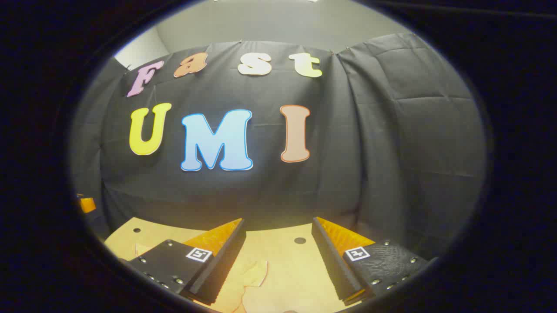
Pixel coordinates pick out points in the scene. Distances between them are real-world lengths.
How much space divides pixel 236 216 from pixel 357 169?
66.8 centimetres

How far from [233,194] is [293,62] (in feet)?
3.69

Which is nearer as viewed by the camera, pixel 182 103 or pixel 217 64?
pixel 182 103

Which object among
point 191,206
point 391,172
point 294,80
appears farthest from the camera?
point 294,80

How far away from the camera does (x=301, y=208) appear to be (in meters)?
0.66

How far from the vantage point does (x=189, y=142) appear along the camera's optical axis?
576mm

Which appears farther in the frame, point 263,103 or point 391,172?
point 263,103

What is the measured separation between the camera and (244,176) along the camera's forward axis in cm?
61.1

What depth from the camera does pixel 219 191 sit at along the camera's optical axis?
1.912 ft

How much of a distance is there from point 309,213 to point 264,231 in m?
0.25

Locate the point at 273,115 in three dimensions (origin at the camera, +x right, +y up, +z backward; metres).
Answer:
(-0.026, 0.261, -0.684)

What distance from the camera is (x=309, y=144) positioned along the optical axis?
0.71 m

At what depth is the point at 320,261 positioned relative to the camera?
1.157 ft

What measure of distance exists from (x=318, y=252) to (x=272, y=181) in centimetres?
42.0

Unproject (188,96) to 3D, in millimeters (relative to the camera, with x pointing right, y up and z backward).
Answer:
(-513, 411, -587)

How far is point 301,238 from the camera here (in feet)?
1.73

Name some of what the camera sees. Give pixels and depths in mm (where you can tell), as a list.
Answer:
- shirt (252, 278)
- black wall (391, 152): 495 mm
- bench (300, 269)

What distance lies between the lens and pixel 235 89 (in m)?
0.67
